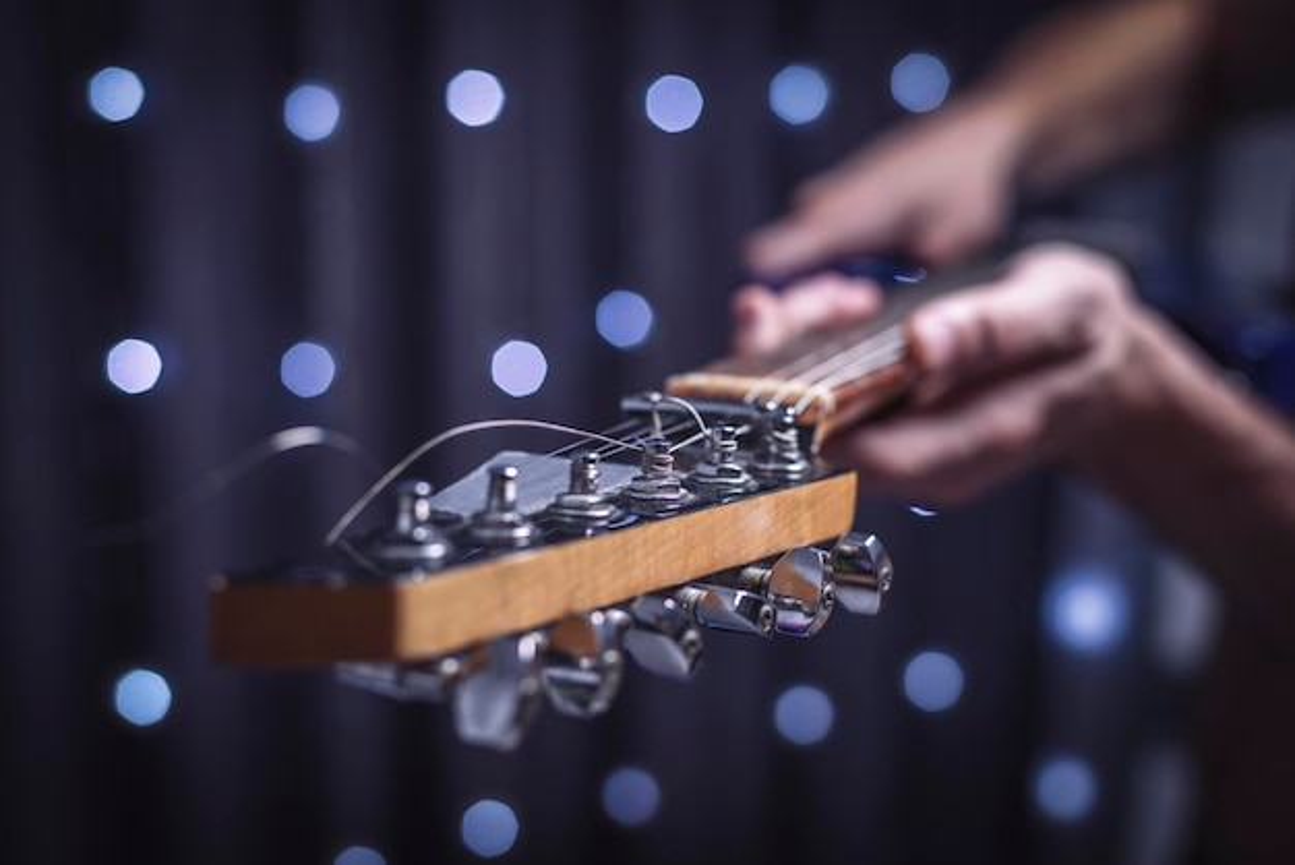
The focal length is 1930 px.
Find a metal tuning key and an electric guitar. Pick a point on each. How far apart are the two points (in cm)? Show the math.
Metal tuning key: at (499, 692), depth ≈ 34.0 cm
Electric guitar: at (600, 547), depth ≈ 37.5 cm
Gap in the image plane ≈ 2.9 cm
Depth gap = 37.5 - 34.0 = 3.5 cm
Straight-line distance = √(gap in the image plane² + depth gap²) = √(2.9² + 3.5²) = 4.5 cm
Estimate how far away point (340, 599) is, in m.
0.333
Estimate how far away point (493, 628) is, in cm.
35.1
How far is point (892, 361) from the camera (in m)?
0.558
